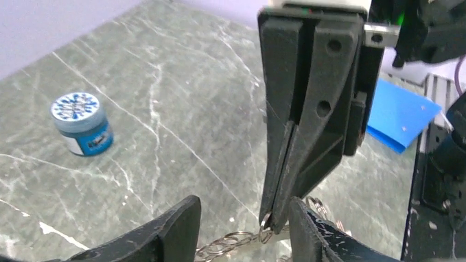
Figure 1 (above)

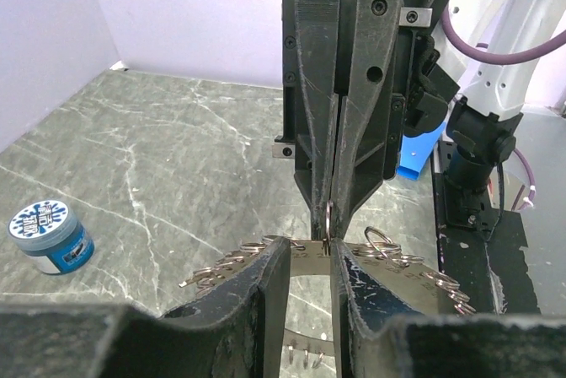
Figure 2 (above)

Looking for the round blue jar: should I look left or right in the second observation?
left

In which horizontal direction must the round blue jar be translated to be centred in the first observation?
right

